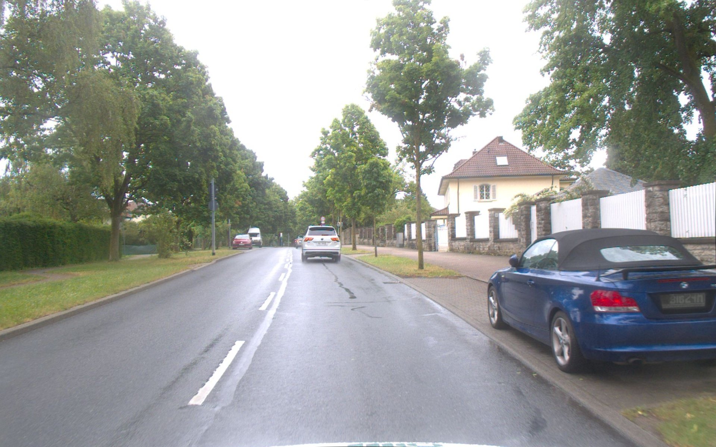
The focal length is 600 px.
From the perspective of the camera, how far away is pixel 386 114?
21.0 m

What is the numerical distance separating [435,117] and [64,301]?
1252 centimetres

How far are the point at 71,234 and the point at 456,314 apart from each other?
28932mm

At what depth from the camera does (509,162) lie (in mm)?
60365

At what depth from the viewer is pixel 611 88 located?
2265cm

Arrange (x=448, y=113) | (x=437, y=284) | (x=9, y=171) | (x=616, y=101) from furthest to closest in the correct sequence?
1. (x=9, y=171)
2. (x=616, y=101)
3. (x=448, y=113)
4. (x=437, y=284)

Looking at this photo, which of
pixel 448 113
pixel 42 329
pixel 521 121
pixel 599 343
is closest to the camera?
pixel 599 343

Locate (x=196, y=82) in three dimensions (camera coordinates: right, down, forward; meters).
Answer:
(-7.57, -5.96, 27.27)

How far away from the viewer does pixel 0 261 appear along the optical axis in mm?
25190

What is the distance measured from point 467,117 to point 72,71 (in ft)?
41.5

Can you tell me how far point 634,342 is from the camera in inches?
215

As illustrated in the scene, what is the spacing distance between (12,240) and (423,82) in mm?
19212

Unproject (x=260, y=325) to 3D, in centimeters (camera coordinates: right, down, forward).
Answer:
(-161, 157, 939)

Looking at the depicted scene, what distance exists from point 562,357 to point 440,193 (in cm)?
6979

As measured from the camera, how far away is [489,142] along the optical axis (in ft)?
206

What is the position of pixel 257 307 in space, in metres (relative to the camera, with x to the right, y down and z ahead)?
(-2.05, 1.60, 11.54)

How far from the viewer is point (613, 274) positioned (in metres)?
5.54

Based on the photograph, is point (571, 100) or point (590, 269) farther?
point (571, 100)

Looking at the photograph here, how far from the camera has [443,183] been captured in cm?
6292

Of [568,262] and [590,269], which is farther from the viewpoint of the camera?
[568,262]

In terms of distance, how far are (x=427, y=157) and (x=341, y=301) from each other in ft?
29.9

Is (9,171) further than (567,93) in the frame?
Yes

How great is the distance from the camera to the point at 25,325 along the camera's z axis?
28.6 ft
